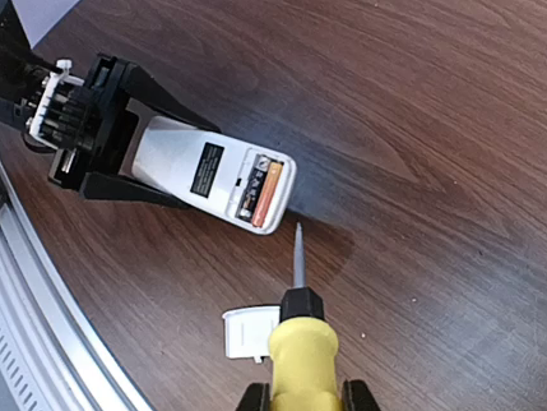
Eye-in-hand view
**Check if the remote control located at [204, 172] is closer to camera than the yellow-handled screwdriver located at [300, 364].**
No

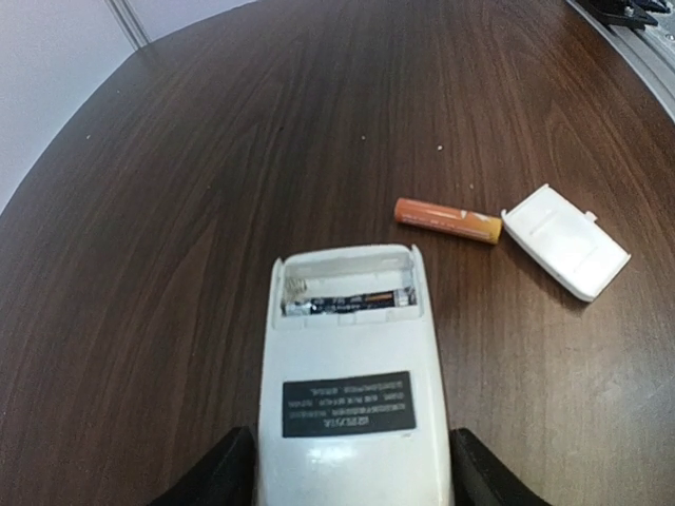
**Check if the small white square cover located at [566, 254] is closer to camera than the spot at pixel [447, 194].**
Yes

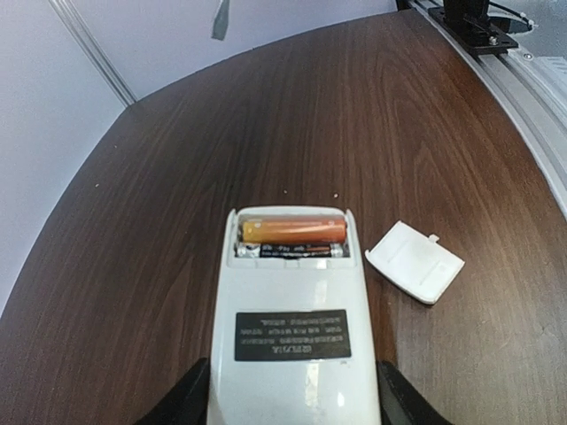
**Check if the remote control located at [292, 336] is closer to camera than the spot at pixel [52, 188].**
Yes

